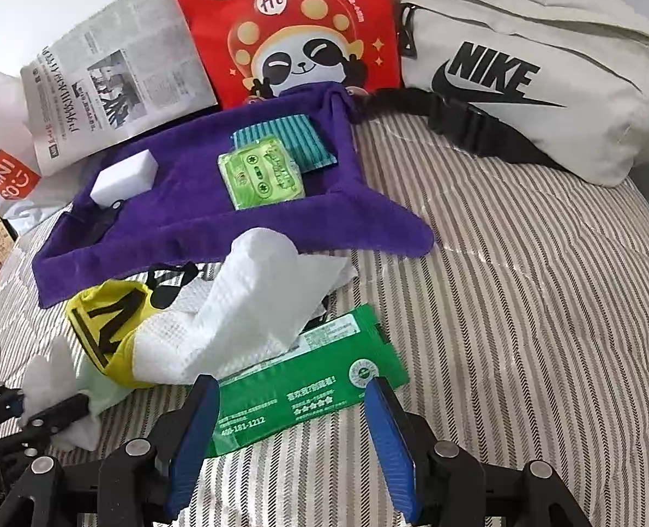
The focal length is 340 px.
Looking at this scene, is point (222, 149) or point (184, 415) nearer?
point (184, 415)

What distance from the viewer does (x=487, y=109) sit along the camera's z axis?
0.283 metres

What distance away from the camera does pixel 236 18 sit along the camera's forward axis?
300mm

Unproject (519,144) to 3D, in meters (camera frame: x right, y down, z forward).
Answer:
(0.192, -0.120, 0.275)

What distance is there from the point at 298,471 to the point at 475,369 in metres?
0.114

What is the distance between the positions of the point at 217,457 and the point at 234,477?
1.6cm

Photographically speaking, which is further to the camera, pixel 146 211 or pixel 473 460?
pixel 146 211

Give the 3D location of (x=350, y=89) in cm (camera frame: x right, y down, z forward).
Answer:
(3.5, -21.1, 36.8)

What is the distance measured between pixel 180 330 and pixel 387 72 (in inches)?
14.03

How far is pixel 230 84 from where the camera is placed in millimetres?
364

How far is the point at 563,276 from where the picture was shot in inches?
7.82

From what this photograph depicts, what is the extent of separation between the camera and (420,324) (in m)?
0.198

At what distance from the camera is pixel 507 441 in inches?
5.59

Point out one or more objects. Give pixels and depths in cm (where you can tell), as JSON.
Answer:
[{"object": "purple cloth tray", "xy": [187, 232], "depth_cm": 24.3}, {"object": "white cloth", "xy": [253, 319], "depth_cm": 18.6}, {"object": "white block", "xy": [125, 178], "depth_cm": 33.6}, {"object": "striped bedcover", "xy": [531, 336], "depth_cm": 17.8}, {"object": "Nike bag", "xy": [542, 69]}, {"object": "newspaper", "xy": [111, 85], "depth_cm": 33.6}]

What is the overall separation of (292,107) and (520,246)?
288mm

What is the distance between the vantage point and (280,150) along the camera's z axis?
10.83 inches

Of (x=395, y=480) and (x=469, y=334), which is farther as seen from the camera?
(x=469, y=334)

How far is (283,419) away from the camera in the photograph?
169 mm
